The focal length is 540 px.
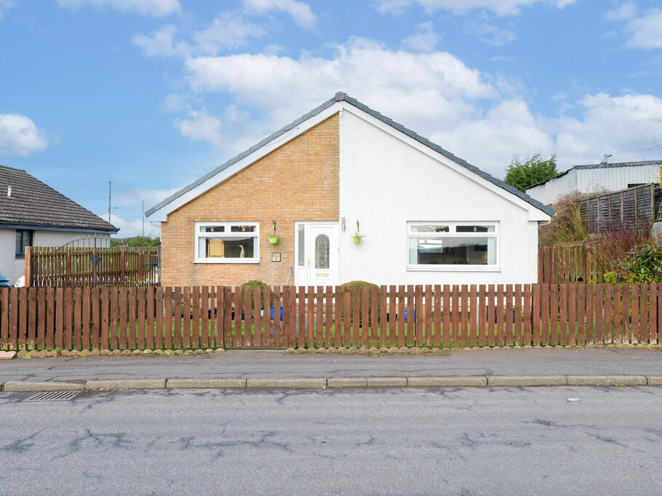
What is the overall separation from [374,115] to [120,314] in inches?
313

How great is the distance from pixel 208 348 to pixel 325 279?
16.4ft

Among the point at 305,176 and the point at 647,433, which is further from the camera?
the point at 305,176

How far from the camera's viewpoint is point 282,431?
18.8 feet

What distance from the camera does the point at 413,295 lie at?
392 inches

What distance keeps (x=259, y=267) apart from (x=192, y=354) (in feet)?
16.1

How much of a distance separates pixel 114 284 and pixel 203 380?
40.9 feet

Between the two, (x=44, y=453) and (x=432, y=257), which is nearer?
(x=44, y=453)

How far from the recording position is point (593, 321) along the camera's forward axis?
395 inches

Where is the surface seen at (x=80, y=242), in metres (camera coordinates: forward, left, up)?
(27.21, 12.81, 0.30)

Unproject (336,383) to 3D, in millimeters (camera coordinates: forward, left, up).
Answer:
(7681, -82, -1948)

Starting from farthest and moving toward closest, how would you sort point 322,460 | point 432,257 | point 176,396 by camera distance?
point 432,257 > point 176,396 > point 322,460

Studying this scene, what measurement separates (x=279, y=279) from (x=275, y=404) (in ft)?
24.4

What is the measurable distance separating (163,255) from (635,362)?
11055 millimetres

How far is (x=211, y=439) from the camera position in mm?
5460

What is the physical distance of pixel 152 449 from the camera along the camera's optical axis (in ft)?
17.0

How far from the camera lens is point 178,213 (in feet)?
46.8

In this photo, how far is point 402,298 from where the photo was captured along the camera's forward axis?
388 inches

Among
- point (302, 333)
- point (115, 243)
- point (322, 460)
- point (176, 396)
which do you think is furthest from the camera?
point (115, 243)

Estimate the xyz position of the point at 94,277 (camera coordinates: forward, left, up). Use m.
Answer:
(16.99, 7.53, -0.93)

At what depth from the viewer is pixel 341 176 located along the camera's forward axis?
14.0 meters

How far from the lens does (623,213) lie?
64.5 ft

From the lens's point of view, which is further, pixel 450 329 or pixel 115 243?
pixel 115 243
